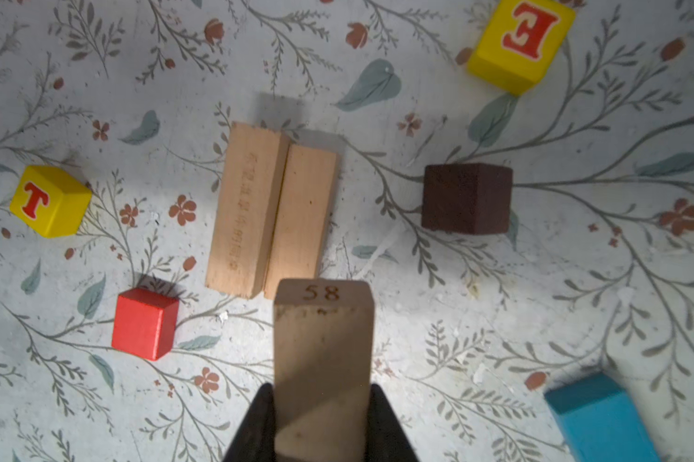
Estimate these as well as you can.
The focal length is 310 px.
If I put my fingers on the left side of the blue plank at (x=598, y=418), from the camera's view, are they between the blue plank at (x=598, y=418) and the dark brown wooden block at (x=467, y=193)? Yes.
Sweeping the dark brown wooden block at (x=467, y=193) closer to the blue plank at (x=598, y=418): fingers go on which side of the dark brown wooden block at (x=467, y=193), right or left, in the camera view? Left.
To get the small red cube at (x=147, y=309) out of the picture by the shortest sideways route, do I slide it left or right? Left.
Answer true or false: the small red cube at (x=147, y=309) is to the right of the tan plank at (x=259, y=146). False.
